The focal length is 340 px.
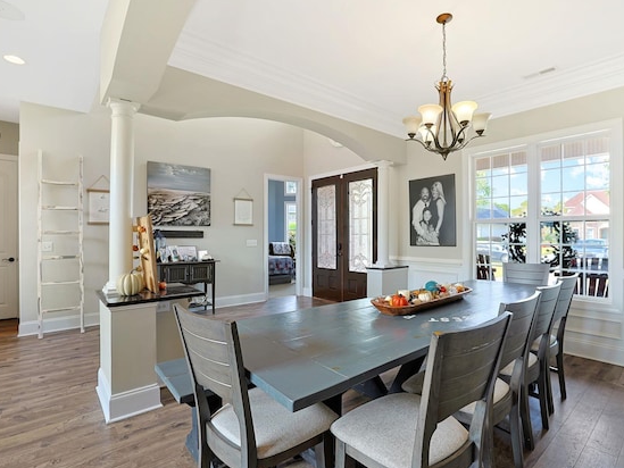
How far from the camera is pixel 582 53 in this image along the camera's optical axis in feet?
9.58

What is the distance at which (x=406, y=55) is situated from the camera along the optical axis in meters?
2.99

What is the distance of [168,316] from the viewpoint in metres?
2.90

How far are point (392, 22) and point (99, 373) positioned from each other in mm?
3532

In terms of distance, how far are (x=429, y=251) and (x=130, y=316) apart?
3.68 m

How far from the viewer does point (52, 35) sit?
8.84ft

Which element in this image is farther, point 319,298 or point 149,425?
point 319,298

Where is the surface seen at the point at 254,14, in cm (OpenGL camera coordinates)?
(-41, 159, -247)

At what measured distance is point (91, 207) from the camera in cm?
474

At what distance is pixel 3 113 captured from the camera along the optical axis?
4.69 metres

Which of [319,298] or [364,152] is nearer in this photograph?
[364,152]

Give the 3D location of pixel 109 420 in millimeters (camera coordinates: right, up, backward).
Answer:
(-1342, -1247, -2318)

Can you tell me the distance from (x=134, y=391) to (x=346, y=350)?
1.80 meters

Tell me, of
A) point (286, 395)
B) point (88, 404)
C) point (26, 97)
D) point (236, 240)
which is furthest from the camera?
point (236, 240)

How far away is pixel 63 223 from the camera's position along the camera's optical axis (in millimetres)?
4590

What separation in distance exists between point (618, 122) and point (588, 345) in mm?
2230

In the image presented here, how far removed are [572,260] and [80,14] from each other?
4.84 meters

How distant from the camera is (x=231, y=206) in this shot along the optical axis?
593cm

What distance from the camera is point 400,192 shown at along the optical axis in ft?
16.3

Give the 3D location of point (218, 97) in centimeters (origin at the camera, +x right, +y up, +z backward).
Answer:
(-82, 122, -306)

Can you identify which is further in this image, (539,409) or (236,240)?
(236,240)

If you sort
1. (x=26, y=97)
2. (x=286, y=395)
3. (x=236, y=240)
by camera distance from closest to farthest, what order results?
(x=286, y=395) → (x=26, y=97) → (x=236, y=240)

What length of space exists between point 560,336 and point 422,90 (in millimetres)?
2768
